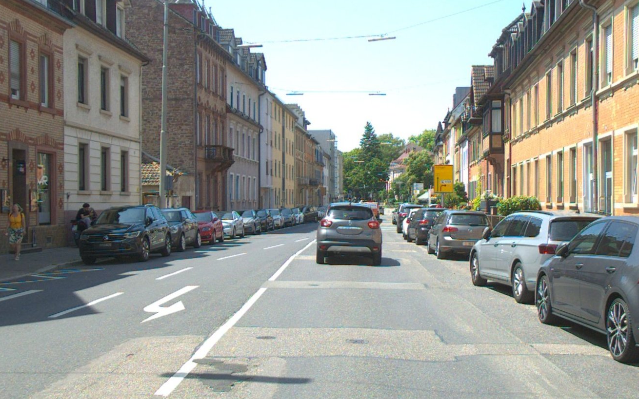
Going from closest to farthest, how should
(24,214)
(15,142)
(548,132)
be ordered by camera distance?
(24,214)
(15,142)
(548,132)

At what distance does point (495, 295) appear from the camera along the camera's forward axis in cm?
1331

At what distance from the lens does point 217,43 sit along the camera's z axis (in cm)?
5213

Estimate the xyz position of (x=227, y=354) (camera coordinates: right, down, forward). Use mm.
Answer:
(-924, 1484, 7931)

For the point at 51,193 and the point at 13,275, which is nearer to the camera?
the point at 13,275

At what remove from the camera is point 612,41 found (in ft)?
73.4

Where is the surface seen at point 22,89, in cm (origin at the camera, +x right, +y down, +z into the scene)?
(-974, -344, 2643)

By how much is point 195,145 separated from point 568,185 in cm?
2642

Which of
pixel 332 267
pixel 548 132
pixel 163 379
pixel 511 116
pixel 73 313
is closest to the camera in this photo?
pixel 163 379

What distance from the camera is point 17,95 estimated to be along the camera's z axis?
2634 cm

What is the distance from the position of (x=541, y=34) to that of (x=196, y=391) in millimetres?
31471

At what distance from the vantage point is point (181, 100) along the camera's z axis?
1908 inches

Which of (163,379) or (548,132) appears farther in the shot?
(548,132)

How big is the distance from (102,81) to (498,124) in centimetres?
2383

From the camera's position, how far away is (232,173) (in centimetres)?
5992

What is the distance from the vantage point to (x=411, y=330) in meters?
9.56

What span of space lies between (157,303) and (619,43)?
15617 mm

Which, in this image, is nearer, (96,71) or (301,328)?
(301,328)

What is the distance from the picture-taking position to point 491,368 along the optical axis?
7.28m

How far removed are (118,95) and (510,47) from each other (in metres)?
22.6

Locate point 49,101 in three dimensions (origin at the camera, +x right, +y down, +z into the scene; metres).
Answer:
(-9.62, -3.34, 28.58)

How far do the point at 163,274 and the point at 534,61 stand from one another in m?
23.0

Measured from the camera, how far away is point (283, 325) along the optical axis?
9.82 m
